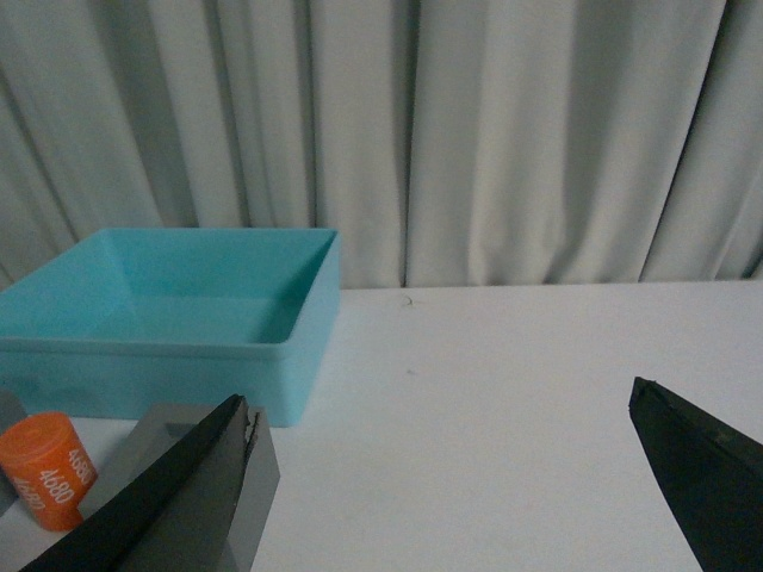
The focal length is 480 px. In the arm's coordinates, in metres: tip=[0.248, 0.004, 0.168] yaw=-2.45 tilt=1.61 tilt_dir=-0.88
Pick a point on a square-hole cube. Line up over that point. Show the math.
Square-hole cube: pixel (261, 485)
Going straight down, the gripper lands: below the picture
Error right in the picture ~ -0.106 m
Error up in the picture ~ 0.168 m
Picture right, in the arm's axes = (cos(yaw), sin(yaw)) = (cos(-2.45), sin(-2.45)) = (-0.770, -0.638)
Picture up, in the arm's axes = (-sin(yaw), cos(yaw)) = (0.638, -0.770)
Move = error right * picture right + error up * picture up = -0.106 * (-0.770, -0.638) + 0.168 * (0.638, -0.770) = (0.189, -0.062) m
Target = tip + move = (0.248, 0.004) + (0.189, -0.062) = (0.437, -0.058) m
Length of the move = sqrt(0.189**2 + (-0.062)**2) = 0.199 m
Lined up before moving (within 0.02 m)? 0.199 >= 0.02, so no
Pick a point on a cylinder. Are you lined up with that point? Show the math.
Cylinder: pixel (47, 468)
Going straight down, the gripper lands: below the picture
Error right in the picture ~ -0.250 m
Error up in the picture ~ 0.155 m
Picture right, in the arm's axes = (cos(yaw), sin(yaw)) = (cos(-2.45), sin(-2.45)) = (-0.770, -0.638)
Picture up, in the arm's axes = (-sin(yaw), cos(yaw)) = (0.638, -0.770)
Move = error right * picture right + error up * picture up = -0.250 * (-0.770, -0.638) + 0.155 * (0.638, -0.770) = (0.291, 0.040) m
Target = tip + move = (0.248, 0.004) + (0.291, 0.040) = (0.539, 0.044) m
Length of the move = sqrt(0.291**2 + 0.040**2) = 0.294 m
Lined up (within 0.02 m)? 0.294 >= 0.02, so no
